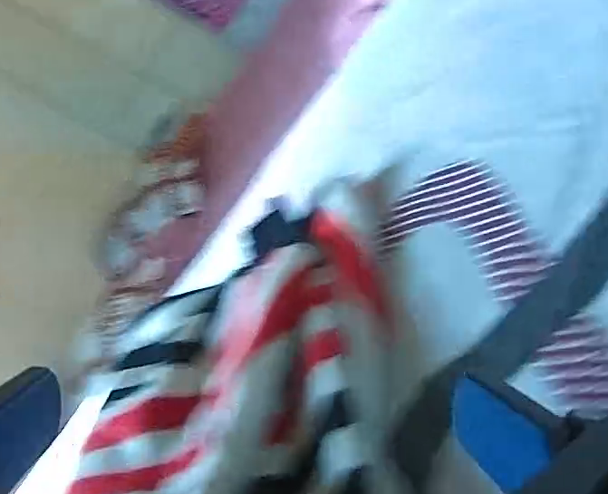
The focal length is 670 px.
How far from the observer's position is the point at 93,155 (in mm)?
2573

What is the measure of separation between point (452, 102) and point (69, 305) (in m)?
1.753

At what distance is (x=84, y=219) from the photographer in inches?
86.14

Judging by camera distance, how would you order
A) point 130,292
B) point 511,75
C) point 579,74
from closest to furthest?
1. point 579,74
2. point 511,75
3. point 130,292

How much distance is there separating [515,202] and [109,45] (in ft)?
8.603

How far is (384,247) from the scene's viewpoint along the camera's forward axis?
31.0 centimetres

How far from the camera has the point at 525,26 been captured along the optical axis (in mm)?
286

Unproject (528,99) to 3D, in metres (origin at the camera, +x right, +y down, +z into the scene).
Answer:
(0.093, -0.060, 0.263)

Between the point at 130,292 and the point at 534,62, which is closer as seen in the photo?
the point at 534,62

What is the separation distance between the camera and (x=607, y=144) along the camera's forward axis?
0.211 m

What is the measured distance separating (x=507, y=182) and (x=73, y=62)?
267.3cm

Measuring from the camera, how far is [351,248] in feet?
1.004

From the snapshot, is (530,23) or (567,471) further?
(530,23)

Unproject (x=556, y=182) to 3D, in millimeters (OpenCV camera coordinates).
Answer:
(90, -22, 227)

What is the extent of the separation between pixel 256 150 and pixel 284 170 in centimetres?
117.3

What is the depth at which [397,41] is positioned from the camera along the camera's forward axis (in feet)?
1.318

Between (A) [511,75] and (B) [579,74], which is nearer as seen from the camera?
(B) [579,74]

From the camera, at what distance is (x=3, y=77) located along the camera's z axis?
2591mm

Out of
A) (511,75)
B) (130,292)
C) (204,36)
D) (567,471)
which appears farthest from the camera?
(204,36)

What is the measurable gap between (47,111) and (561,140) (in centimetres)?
271.3

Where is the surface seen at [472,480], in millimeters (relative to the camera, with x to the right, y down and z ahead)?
(54, 74, 200)

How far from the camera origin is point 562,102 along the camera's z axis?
24.2 cm

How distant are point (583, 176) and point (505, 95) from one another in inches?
2.98
